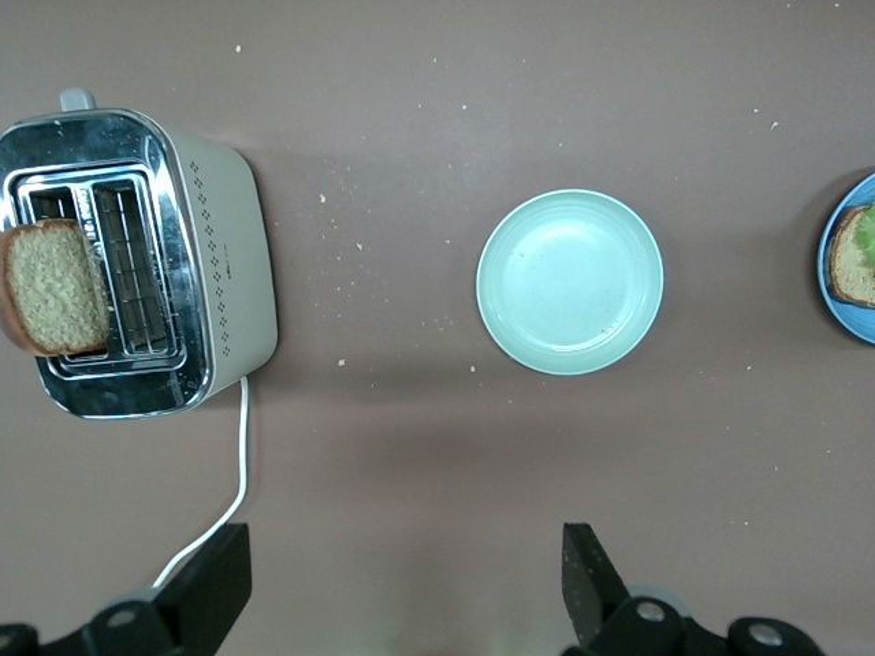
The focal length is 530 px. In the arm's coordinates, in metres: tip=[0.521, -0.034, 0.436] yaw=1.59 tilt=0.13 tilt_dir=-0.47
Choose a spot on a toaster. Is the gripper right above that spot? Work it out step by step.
Toaster: pixel (162, 198)
Going straight down, the gripper lands at: (456, 309)
Gap right in the image ≈ -0.221 m
Gap up in the image ≈ 0.119 m
Image right, in the arm's axes = (cos(yaw), sin(yaw)) = (cos(1.59), sin(1.59)) = (-0.019, 1.000)
Image up, in the arm's axes = (-sin(yaw), cos(yaw)) = (-1.000, -0.019)
Move = gap right × image right + gap up × image up = -0.221 × (-0.019, 1.000) + 0.119 × (-1.000, -0.019) = (-0.115, -0.223) m
Target = tip + move = (0.521, -0.034) + (-0.115, -0.223) = (0.406, -0.257) m
Length of the move = √((-0.115)² + (-0.223)²) = 0.251 m
Lined up (within 0.02 m)? 0.251 ≥ 0.02, so no
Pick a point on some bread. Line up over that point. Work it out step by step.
Bread: pixel (52, 293)
Going straight down, the gripper lands at: (456, 309)
Gap right in the image ≈ -0.304 m
Gap up in the image ≈ 0.050 m
Image right, in the arm's axes = (cos(yaw), sin(yaw)) = (cos(1.59), sin(1.59)) = (-0.019, 1.000)
Image up, in the arm's axes = (-sin(yaw), cos(yaw)) = (-1.000, -0.019)
Move = gap right × image right + gap up × image up = -0.304 × (-0.019, 1.000) + 0.050 × (-1.000, -0.019) = (-0.044, -0.305) m
Target = tip + move = (0.521, -0.034) + (-0.044, -0.305) = (0.477, -0.339) m
Length of the move = √((-0.044)² + (-0.305)²) = 0.308 m
Lined up already (within 0.02 m)? 0.308 ≥ 0.02, so no
